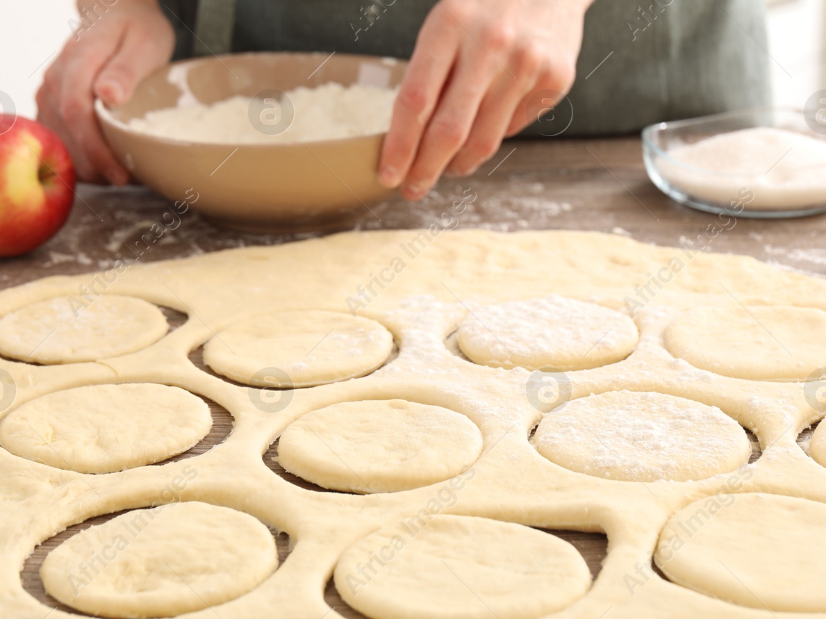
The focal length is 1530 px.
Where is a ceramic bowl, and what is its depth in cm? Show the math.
Location: (255, 166)
Endpoints: (102, 128), (377, 157)
Size in pixels = sqrt((377 - 102)^2 + (157 - 128)^2) = 277 px
Physical size: about 14.5 cm
Depth = focal length * physical size / size in pixels = 1530 * 14.5 / 277 = 80.1 cm
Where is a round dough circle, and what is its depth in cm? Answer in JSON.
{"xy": [781, 554], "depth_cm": 57.1}
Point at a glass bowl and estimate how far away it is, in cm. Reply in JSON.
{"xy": [760, 179], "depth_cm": 82.8}
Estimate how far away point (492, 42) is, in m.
0.770
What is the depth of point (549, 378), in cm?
67.6
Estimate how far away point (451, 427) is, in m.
0.641
